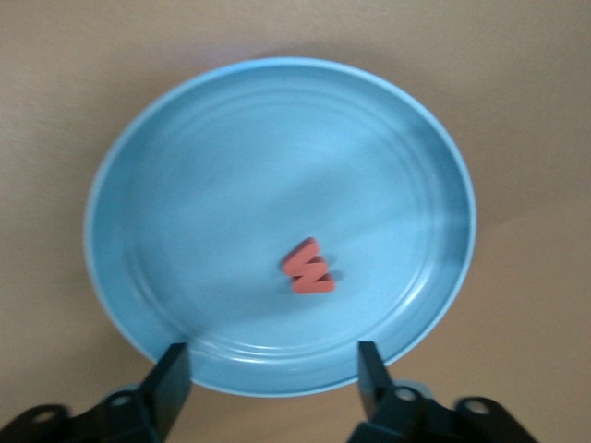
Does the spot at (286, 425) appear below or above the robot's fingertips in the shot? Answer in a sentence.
The spot at (286, 425) appears below the robot's fingertips in the shot.
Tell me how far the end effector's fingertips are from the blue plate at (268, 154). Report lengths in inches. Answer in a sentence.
The distance from the fingertips to the blue plate at (268, 154) is 3.8 inches.
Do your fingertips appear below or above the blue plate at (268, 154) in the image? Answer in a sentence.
The fingertips appear below the blue plate at (268, 154) in the image.
